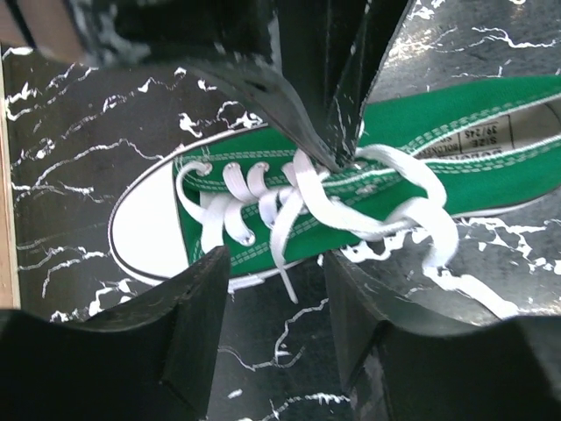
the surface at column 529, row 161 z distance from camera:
136 millimetres.
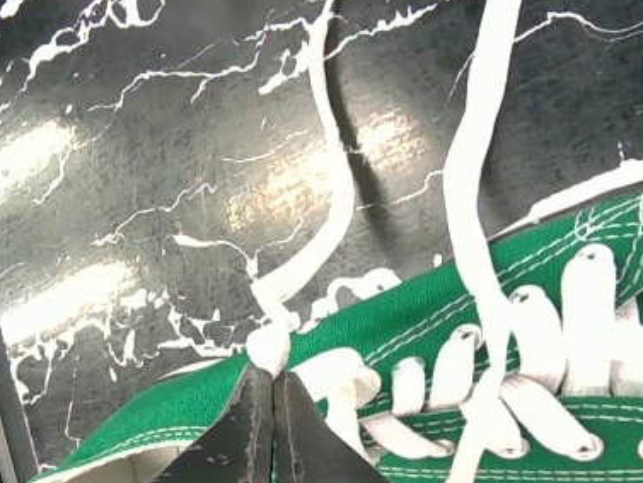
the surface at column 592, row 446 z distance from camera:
160 millimetres.
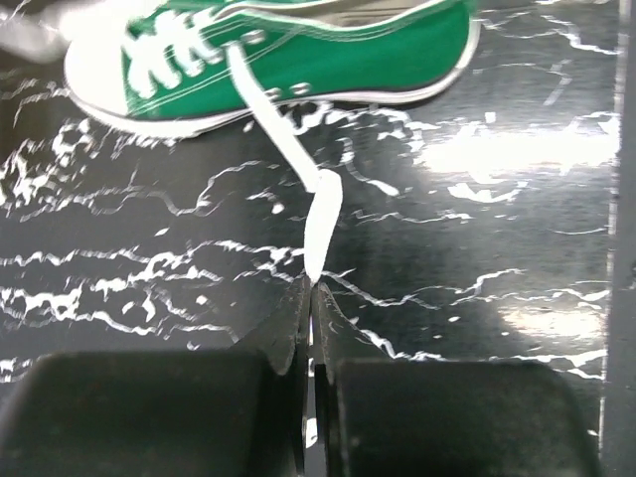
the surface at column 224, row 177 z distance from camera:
272 millimetres.
